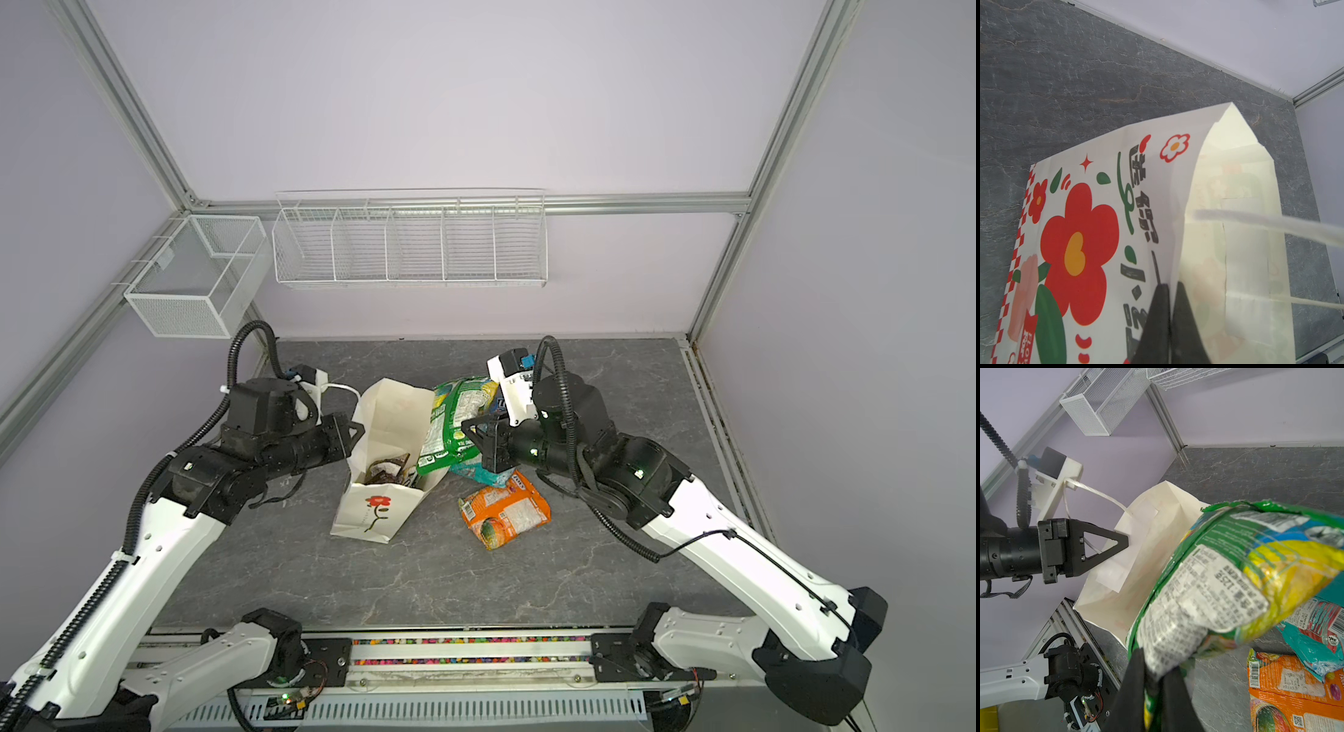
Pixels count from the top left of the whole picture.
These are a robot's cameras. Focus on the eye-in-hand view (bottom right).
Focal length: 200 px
Depth to the orange bag at (x=1306, y=695), please. In cm, please.
30.2cm.
Depth to point (x=1142, y=425), please. In cm, please.
72.7cm.
Depth to the green-and-yellow snack bag at (x=1250, y=582), please. In cm, please.
7.5cm.
Depth to point (x=1315, y=611), please. In cm, please.
30.7cm.
Depth to point (x=1275, y=605), please. In cm, please.
7.3cm.
